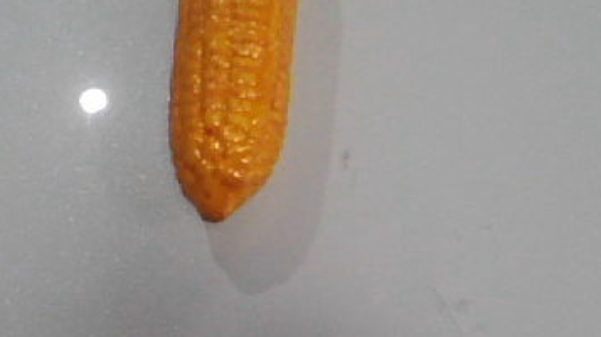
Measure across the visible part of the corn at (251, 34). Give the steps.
Actual size ≈ 3.7 cm
Edge pixels: (178, 31), (292, 37)
Size in the image = sqrt((292 - 178)^2 + (37 - 31)^2) = 114 px
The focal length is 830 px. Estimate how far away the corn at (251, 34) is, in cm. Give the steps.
Depth = focal length * actual size / size in the image = 830 * 3.7 / 114 = 26.9 cm
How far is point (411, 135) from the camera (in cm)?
29.1
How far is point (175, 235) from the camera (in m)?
0.283
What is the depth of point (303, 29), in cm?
31.1
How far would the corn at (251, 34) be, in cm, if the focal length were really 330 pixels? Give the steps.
Depth = focal length * actual size / size in the image = 330 * 3.7 / 114 = 10.7 cm
